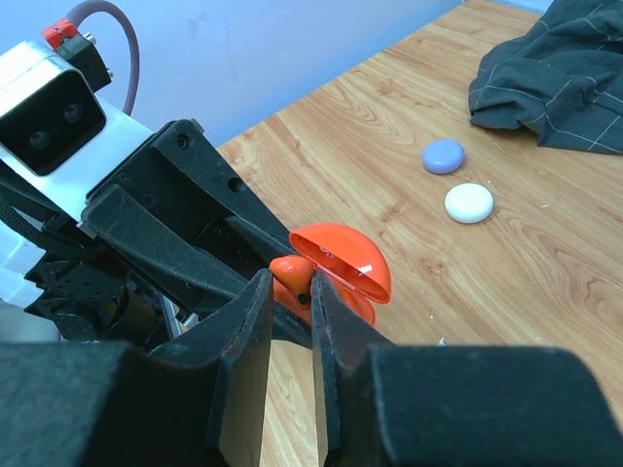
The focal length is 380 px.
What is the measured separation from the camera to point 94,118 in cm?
17.5

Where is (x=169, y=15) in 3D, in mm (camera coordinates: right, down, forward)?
(-199, -310, 537)

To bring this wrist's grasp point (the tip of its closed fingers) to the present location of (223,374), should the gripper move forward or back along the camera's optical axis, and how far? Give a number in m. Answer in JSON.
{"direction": "back", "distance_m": 0.082}

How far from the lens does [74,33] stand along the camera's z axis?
0.564ft

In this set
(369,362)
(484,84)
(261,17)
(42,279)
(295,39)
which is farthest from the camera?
(295,39)

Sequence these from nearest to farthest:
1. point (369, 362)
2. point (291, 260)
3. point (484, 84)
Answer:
point (369, 362)
point (291, 260)
point (484, 84)

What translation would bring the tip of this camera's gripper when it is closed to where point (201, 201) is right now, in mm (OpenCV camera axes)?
(-51, -35, 52)

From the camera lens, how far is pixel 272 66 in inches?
25.55

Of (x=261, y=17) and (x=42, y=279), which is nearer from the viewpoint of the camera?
(x=42, y=279)

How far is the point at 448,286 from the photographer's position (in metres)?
0.376

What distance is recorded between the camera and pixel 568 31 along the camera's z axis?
1.434 feet

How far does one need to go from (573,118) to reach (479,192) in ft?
0.494

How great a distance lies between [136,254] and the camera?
16.8 cm

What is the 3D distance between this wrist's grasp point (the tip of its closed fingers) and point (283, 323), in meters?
0.027

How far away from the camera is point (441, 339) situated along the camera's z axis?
0.348 metres

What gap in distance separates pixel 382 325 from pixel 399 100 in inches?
14.44

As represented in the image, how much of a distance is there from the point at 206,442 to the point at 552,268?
38.3 cm

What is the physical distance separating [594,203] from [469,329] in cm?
19.0

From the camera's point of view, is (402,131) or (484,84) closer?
(484,84)

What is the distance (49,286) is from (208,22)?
448 mm

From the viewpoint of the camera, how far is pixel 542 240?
37.6 centimetres

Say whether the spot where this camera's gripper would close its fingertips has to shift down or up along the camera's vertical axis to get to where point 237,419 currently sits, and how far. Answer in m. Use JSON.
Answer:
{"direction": "down", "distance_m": 0.021}

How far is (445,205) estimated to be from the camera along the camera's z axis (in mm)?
436

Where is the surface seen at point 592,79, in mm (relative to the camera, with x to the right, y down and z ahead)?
(314, -168, 414)

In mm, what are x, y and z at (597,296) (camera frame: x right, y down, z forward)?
(254, 57, 329)

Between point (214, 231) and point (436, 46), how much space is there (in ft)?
1.977

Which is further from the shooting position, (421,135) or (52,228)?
(421,135)
